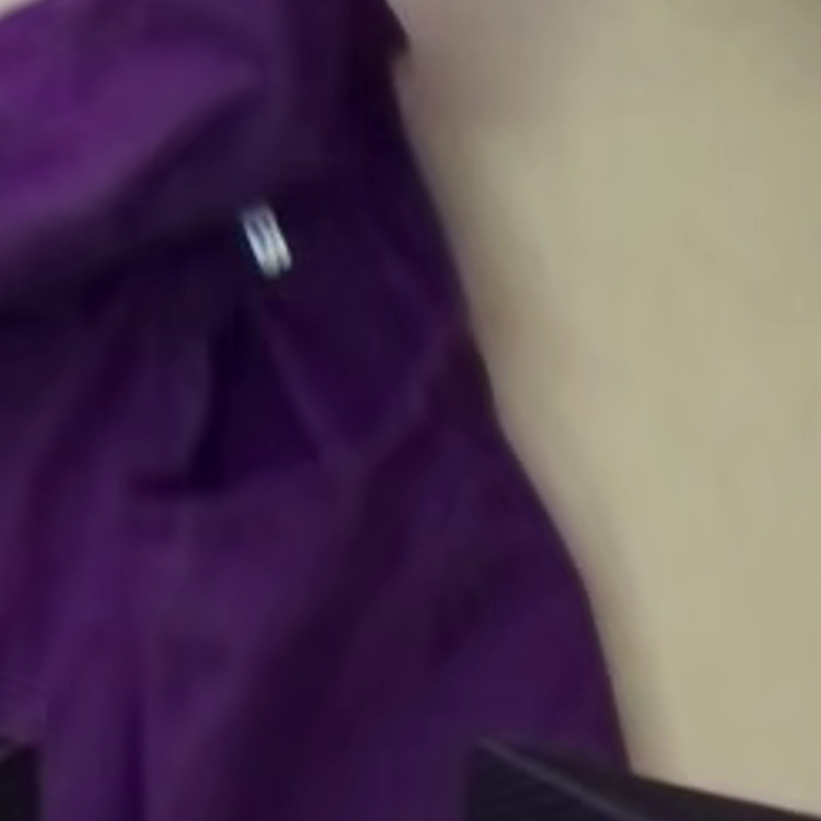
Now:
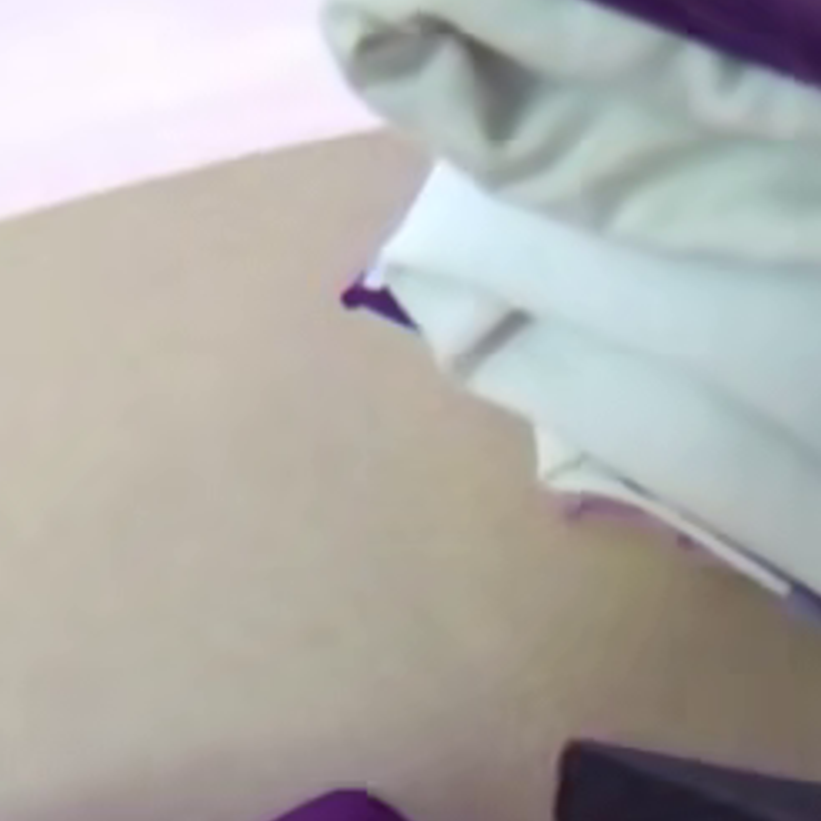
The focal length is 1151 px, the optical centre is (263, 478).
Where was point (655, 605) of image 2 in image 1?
out of view
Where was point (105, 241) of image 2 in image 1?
out of view
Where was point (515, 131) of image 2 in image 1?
out of view
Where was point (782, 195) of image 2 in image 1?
out of view
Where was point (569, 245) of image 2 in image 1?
out of view
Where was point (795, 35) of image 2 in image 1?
out of view
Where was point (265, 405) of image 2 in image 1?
out of view
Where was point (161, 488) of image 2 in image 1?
out of view
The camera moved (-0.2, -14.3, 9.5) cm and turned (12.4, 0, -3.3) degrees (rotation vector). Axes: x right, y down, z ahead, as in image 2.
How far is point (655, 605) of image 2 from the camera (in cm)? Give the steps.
Match in image 1: out of view, so can't triangulate
Depth by eye ≈ 23.0 cm
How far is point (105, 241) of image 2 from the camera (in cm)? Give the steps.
Match in image 1: out of view, so can't triangulate
Depth by eye ≈ 32.4 cm
